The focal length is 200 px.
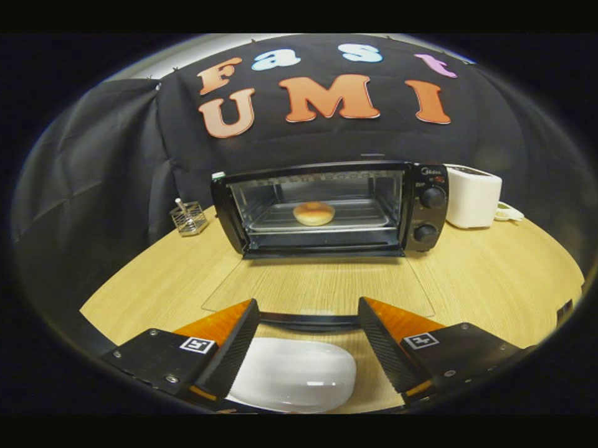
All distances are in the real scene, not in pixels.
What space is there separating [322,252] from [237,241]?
16.4 cm

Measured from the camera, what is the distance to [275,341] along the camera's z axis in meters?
0.203

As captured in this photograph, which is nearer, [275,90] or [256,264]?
[256,264]

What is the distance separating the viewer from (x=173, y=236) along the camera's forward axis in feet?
2.112

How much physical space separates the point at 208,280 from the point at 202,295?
0.154 ft

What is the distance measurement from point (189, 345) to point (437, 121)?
3.158 feet

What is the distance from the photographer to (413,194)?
0.806 ft

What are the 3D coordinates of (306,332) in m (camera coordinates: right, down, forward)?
(0.008, 0.151, 0.214)

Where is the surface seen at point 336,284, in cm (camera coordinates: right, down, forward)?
(5.7, 10.6, 29.7)

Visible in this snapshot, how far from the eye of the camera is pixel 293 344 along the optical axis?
0.196 metres

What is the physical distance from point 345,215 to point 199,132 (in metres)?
0.874

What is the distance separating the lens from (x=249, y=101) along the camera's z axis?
0.698 metres

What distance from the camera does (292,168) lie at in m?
0.298

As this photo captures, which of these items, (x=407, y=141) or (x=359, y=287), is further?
(x=407, y=141)

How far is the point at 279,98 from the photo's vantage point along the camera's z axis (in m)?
0.675

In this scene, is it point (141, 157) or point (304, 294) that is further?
point (141, 157)

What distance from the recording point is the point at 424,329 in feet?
0.274

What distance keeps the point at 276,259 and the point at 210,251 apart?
20.4 cm

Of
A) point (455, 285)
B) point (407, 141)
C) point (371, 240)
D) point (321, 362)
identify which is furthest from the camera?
point (407, 141)

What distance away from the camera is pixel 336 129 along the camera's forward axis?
2.310 ft

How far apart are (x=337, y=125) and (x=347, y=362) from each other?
2.674 feet

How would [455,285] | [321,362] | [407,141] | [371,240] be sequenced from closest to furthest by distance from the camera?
[321,362] < [455,285] < [371,240] < [407,141]

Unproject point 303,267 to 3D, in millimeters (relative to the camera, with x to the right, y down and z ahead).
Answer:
(8, 89, 354)
